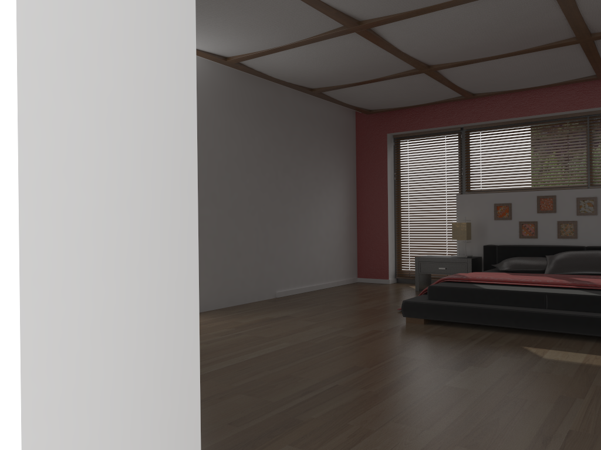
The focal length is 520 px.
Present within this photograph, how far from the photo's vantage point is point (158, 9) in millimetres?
550

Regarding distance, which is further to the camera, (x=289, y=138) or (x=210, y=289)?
(x=289, y=138)

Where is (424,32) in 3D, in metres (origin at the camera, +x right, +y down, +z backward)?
(0.97, -1.52, -4.10)

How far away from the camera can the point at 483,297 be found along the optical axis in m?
4.15

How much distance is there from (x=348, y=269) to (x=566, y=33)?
4.08 metres

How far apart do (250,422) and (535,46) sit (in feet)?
13.3

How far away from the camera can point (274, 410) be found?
2.34m

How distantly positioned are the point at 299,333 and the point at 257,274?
6.00 feet

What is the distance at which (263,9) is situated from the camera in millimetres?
3617

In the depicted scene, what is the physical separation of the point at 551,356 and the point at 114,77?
3369mm

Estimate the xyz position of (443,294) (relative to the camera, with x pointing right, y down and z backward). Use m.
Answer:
(1.19, 0.58, -4.34)

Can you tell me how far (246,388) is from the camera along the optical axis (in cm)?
267

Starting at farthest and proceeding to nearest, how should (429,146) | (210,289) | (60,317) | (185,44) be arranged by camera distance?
(429,146) → (210,289) → (185,44) → (60,317)

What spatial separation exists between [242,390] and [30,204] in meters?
2.36

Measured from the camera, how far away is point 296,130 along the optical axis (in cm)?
637

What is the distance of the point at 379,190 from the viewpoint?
7341 mm

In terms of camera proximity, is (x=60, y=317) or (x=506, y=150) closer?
(x=60, y=317)

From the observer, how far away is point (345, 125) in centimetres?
733

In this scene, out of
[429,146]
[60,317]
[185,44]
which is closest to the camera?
[60,317]

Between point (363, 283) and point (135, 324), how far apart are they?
6988 millimetres

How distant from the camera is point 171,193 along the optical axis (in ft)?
1.84

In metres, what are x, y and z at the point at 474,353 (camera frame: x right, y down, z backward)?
(1.12, 0.82, -3.34)

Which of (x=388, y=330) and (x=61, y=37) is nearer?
(x=61, y=37)
